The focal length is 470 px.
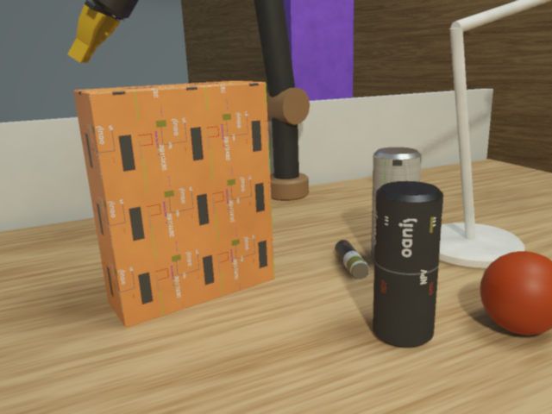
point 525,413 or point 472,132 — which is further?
point 472,132

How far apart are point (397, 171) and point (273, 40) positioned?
0.353 metres

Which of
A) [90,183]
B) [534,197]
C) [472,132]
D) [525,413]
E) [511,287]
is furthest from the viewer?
[472,132]

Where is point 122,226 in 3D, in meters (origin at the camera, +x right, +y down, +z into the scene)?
(-0.135, 0.017, 0.423)

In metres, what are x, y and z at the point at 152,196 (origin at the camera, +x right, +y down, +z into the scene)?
(-0.111, -0.010, 0.432)

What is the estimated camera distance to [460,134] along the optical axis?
20.32 inches

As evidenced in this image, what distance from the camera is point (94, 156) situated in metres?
0.414

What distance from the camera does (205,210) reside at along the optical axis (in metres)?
0.464

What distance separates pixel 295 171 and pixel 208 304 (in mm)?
389

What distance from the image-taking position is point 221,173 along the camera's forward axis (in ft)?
1.523

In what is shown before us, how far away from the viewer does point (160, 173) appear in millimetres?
431

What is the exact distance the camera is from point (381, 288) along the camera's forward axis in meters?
0.389

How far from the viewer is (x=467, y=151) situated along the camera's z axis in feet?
1.711

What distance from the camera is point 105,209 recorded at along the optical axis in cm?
41.8

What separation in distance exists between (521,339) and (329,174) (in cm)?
58.2

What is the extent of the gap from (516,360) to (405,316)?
9.3cm

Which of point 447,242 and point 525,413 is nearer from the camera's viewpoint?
point 525,413
